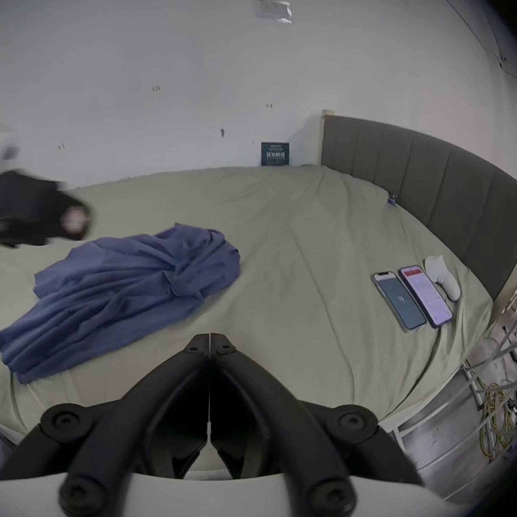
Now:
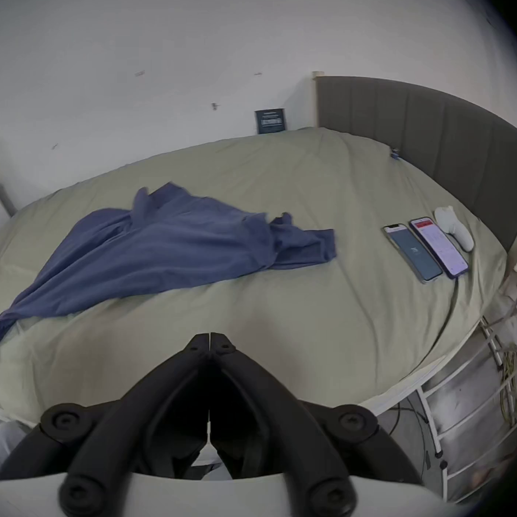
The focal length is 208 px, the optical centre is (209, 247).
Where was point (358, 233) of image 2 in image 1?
[347, 279]
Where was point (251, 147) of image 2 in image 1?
[252, 178]
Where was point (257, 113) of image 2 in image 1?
[263, 145]
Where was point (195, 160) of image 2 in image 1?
[197, 185]
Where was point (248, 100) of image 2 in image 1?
[256, 130]
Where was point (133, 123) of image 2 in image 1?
[141, 137]
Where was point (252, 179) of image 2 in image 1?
[250, 213]
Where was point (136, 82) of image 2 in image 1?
[150, 97]
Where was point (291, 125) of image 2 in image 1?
[294, 160]
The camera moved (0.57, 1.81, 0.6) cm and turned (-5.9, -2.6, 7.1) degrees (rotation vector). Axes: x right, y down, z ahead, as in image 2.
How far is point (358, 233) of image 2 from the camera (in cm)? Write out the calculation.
Match in image 1: (347, 279)
Lens distortion: too large to triangulate
Estimated depth ≈ 32.3 cm
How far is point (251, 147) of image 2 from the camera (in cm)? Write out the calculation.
Match in image 1: (252, 178)
Lens distortion: too large to triangulate
Estimated depth ≈ 77.1 cm
